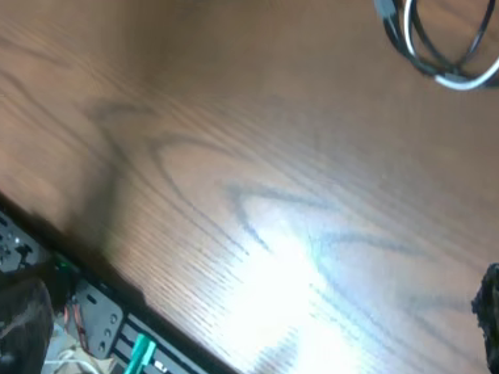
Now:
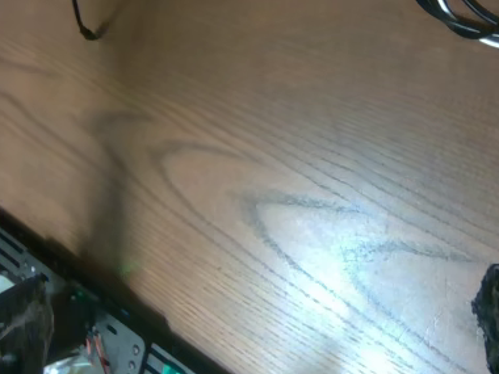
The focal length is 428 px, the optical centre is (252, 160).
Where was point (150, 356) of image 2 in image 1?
[125, 325]
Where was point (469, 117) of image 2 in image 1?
[422, 137]
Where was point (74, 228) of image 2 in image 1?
[62, 206]
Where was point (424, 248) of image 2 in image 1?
[378, 240]
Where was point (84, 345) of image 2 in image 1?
[62, 313]
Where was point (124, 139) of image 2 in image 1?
[123, 128]
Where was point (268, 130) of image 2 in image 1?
[258, 132]
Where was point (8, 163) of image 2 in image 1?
[1, 139]
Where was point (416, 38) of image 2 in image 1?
[387, 71]
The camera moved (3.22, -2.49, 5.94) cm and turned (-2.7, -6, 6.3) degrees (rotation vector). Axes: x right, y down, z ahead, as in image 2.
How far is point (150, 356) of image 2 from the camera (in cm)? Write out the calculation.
Same point in image 1: (125, 325)
Lens distortion: small
Corrected for the turn = (125, 325) rotated by (2.7, 6, -6.3) degrees = (191, 309)
Shift in y = 309 - 356 = -47 px
Pixels from centre = 309 - 160 = 149 px
Depth = (focal length * move down - pixels from centre * move ahead) / shift = (428 * (-2.49) - 149 * 5.94) / (-47) = (-1065.72 - 885.06) / (-47) = -1950.78 / (-47) = 41.5 cm
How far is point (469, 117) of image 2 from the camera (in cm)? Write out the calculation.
Same point in image 1: (422, 137)
Lens distortion: small
Corrected for the turn = (422, 137) rotated by (2.7, 6, -6.3) degrees = (472, 93)
Shift in y = 93 - 117 = -24 px
Pixels from centre = 93 - 160 = -67 px
Depth = (focal length * move down - pixels from centre * move ahead) / shift = (428 * (-2.49) - (-67) * 5.94) / (-24) = (-1065.72 - (-397.98)) / (-24) = -667.74 / (-24) = 27.8 cm
